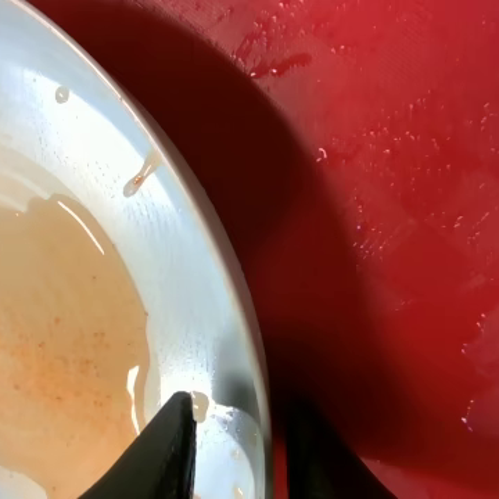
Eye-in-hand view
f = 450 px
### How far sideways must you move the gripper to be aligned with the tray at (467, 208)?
right: 3.8 centimeters

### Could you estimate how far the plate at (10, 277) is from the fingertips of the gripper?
7.1 centimeters

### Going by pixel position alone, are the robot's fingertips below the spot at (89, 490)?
no

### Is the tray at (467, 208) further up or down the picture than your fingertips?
up

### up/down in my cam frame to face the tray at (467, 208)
up

